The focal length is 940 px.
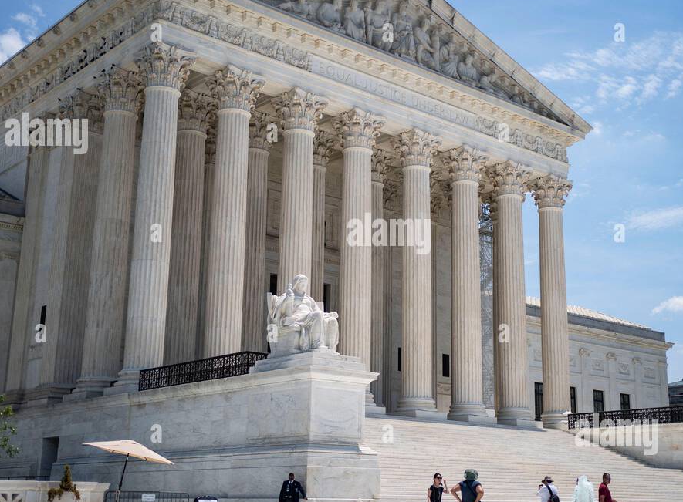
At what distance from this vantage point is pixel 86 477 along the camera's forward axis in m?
30.5

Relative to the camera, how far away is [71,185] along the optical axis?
115 ft

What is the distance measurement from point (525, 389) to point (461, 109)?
499 inches

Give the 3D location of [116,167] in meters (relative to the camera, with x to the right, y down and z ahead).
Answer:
(-7.89, -2.93, 33.63)

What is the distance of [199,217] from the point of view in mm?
37333

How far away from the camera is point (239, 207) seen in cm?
3285

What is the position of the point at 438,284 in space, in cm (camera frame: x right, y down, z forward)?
(499, 174, 4803)

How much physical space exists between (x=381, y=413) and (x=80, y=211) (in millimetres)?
13338

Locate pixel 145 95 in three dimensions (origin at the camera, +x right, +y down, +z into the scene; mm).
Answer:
(-6765, -5389, 33031)

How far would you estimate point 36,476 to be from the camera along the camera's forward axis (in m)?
33.1

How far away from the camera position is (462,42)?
42.1 metres

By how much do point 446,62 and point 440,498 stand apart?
2458cm

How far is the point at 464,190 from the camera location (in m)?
41.1

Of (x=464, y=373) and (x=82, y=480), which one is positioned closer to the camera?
(x=82, y=480)

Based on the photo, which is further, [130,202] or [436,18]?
[436,18]

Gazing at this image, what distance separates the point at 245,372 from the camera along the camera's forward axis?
90.8 ft

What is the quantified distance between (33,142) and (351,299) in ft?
48.6

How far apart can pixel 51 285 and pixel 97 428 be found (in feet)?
21.7

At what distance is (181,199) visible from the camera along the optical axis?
1458 inches

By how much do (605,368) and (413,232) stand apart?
29100 millimetres

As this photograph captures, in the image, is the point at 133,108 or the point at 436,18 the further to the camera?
the point at 436,18
